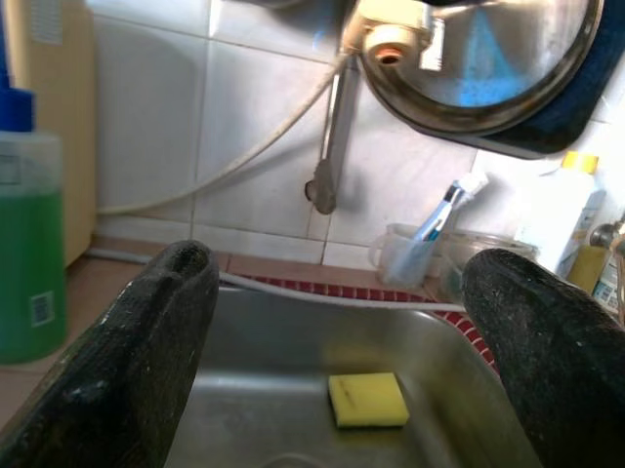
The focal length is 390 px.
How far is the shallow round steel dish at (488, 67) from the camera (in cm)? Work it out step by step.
Actual size ~ 24.7 cm
Edge pixels: (363, 67), (578, 67)
Apparent size = 578 - 363 = 215 px
Distance from the camera = focal length * actual size / apparent size = 390 * 24.7 / 215 = 44.8 cm
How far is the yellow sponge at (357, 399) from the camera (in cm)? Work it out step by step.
Actual size ~ 9.5 cm
Edge pixels: (331, 400), (402, 399)
Apparent size = sqrt((402 - 331)**2 + (400 - 399)**2) = 71 px
Distance from the camera = focal length * actual size / apparent size = 390 * 9.5 / 71 = 52.2 cm
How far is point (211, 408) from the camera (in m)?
0.479
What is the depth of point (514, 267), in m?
0.085
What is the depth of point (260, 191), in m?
0.525
